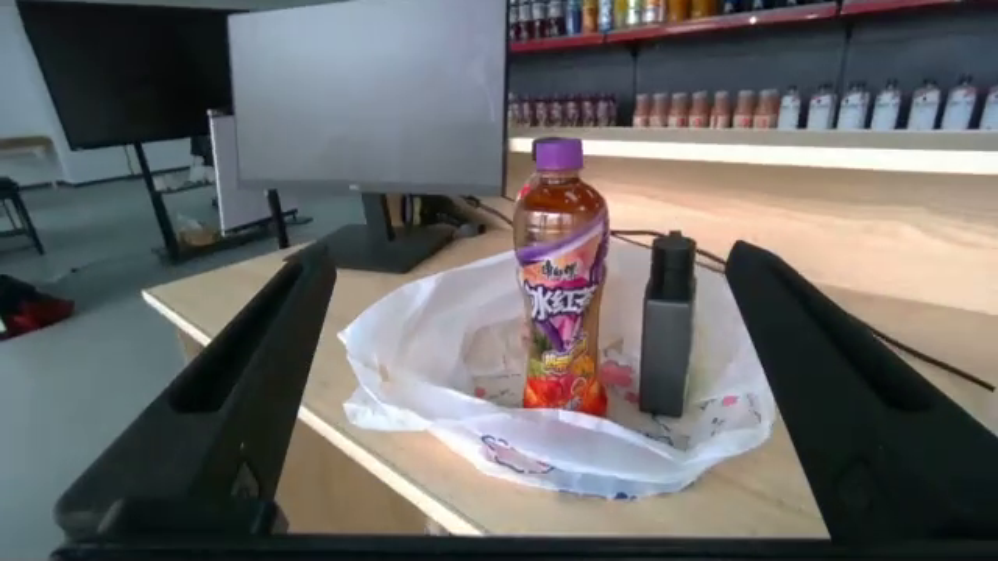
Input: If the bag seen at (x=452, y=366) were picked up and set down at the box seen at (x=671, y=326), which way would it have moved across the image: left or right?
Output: right
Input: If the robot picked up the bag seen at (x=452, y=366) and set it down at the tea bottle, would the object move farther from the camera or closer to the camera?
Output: closer
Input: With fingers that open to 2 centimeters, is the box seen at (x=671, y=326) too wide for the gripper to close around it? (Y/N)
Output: Y
